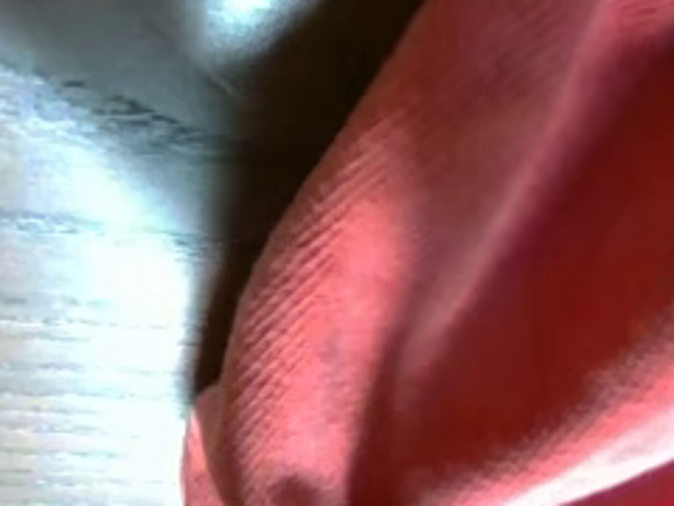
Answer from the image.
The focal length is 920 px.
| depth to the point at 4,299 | 4 in |
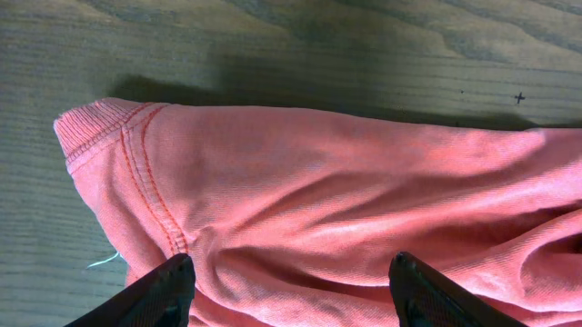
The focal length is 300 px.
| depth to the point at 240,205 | 6 in |
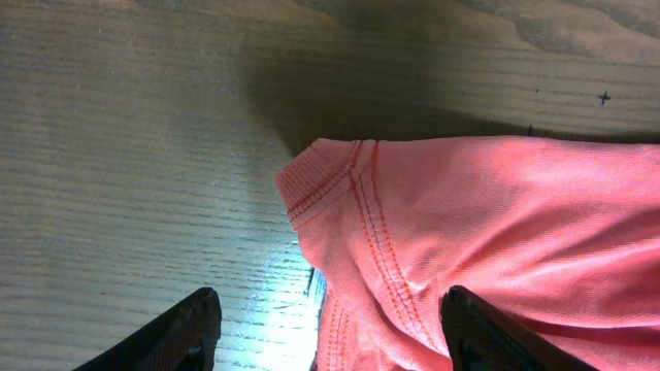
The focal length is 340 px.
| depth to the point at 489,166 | 6 in |
